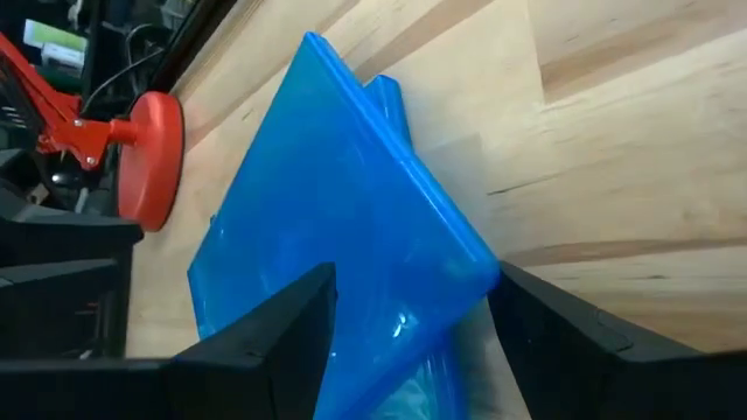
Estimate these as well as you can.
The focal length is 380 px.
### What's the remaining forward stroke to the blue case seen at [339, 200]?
The blue case seen at [339, 200] is 3.2 centimeters ahead.

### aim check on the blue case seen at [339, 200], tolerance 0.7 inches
No.

